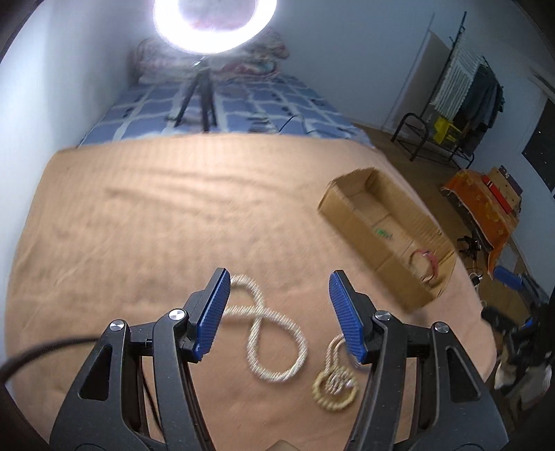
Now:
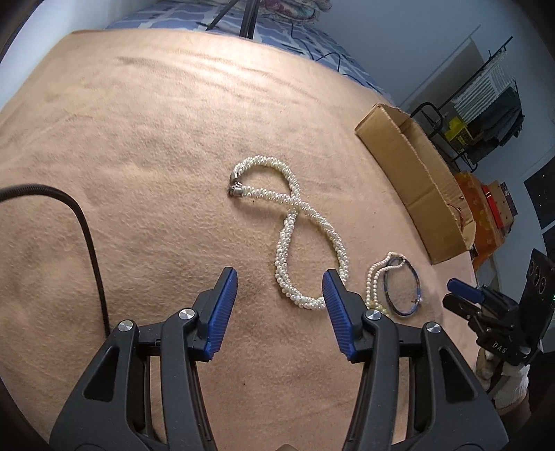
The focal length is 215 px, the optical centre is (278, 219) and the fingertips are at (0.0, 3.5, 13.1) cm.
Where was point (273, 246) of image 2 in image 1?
[244, 345]
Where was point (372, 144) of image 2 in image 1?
[335, 219]
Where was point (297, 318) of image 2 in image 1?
[269, 389]
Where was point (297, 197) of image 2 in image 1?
[261, 305]
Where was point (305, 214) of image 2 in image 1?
[268, 318]
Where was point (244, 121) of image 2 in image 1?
[214, 245]
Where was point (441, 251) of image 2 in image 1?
[413, 302]
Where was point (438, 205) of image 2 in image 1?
[399, 268]
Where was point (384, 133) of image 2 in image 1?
[341, 211]
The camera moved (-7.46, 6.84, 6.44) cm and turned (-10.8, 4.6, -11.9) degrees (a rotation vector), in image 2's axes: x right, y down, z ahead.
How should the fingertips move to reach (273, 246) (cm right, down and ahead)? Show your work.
Match in image 1: (244, 345)
Lens distortion: too large to triangulate
Depth by eye: about 16.6 cm
Right of the camera = (x - centre x) * depth / focal length = (273 - 278) * 16.6 / 215 = -0.4 cm
Down from the camera = (y - centre y) * depth / focal length = (246 - 219) * 16.6 / 215 = 2.1 cm
Offset = (right, down, depth) - fingertips = (-0.4, 2.1, 16.6) - (0.0, 3.5, 13.1) = (-0.4, -1.4, 3.5) cm
If I closed now, would that point be between the fingertips? no
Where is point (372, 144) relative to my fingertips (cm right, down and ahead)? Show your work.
Match in image 1: (335, 219)
Lens distortion: too large to triangulate
Depth by eye: about 29.4 cm
Right of the camera: about 14.5 cm
Down from the camera: about -11.6 cm
Offset = (right, down, depth) - fingertips = (14.5, -11.6, 29.4) - (0.0, 3.5, 13.1) = (14.5, -15.1, 16.3) cm
If I closed now, would that point be between the fingertips? no
